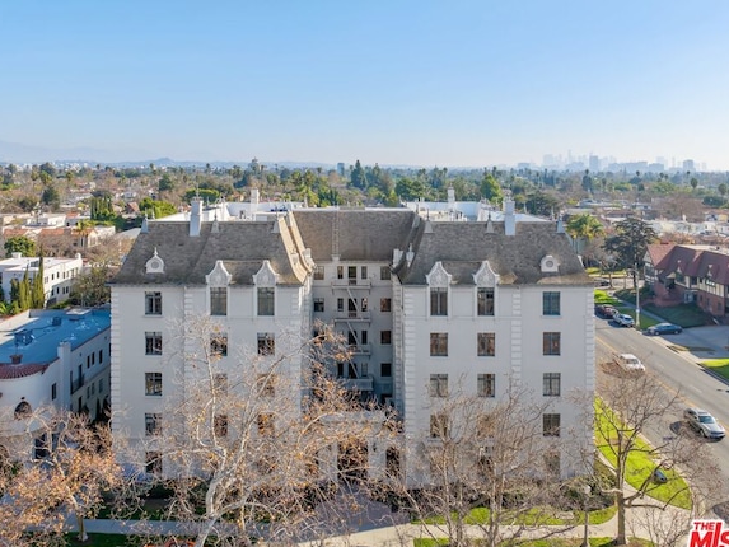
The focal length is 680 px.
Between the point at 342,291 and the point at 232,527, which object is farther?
the point at 342,291

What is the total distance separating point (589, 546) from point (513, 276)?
14145 millimetres

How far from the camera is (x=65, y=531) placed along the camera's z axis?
3044 centimetres

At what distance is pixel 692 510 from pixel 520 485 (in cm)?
656

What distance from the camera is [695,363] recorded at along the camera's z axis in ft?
204

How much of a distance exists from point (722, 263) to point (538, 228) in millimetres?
46623

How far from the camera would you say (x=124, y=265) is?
38837mm

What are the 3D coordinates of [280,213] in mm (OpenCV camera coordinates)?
(-5886, -4232, 47382)

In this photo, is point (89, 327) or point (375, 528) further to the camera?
point (89, 327)

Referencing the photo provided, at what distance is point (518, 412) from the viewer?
33599 millimetres

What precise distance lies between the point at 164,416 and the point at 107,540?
6532 mm

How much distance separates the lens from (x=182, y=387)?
1482 inches

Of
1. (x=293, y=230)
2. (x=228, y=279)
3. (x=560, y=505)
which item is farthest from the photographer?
(x=293, y=230)

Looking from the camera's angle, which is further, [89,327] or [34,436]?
[89,327]

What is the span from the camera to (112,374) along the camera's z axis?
1509 inches

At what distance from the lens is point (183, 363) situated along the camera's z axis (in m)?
37.8

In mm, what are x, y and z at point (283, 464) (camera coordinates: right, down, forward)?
(-2756, 6471, 22988)

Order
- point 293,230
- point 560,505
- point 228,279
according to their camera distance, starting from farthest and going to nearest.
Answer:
point 293,230, point 228,279, point 560,505

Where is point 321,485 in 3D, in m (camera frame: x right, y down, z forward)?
(-2.39, 11.66, 37.50)

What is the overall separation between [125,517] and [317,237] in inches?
840

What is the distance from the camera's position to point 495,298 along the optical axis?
37.8 m

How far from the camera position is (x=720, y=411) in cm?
4957

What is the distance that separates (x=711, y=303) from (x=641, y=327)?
8.66m
